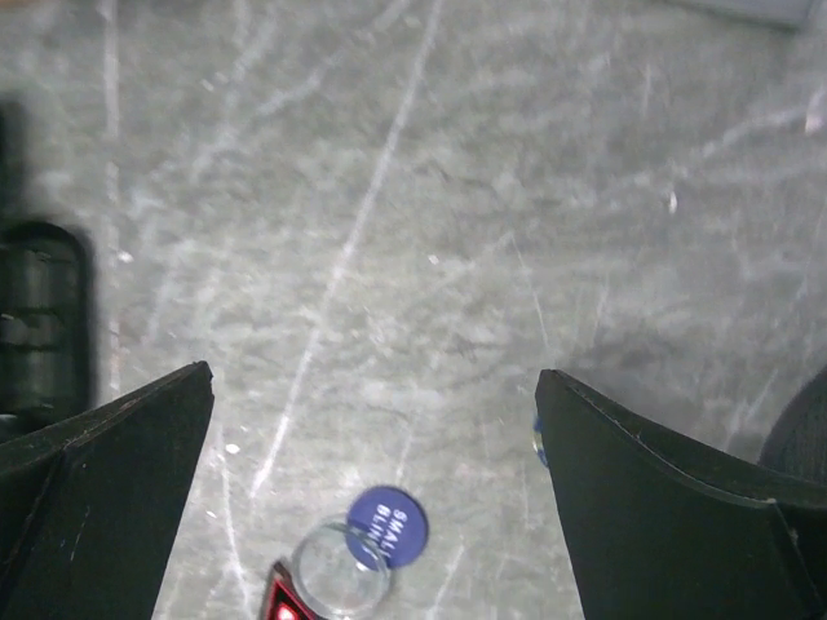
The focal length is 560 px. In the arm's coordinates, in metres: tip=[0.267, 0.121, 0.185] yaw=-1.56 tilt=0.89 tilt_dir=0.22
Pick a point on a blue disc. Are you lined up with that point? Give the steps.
Blue disc: pixel (388, 516)
Going straight down, the gripper lands at: (459, 339)
Offset right in the image ≈ -0.041 m
Offset up in the image ≈ -0.105 m
Image right, in the arm's axes = (cos(yaw), sin(yaw)) = (cos(-1.56), sin(-1.56)) = (0.011, -1.000)
Image up, in the arm's axes = (-sin(yaw), cos(yaw)) = (1.000, 0.011)
Move = offset right × image right + offset up × image up = -0.041 × (0.011, -1.000) + (-0.105) × (1.000, 0.011) = (-0.105, 0.040) m
New position = tip + move = (0.267, 0.121) + (-0.105, 0.040) = (0.162, 0.161) m
Distance to move = √((-0.105)² + 0.040²) = 0.112 m
Lined up (within 0.02 m)? 0.112 ≥ 0.02, so no
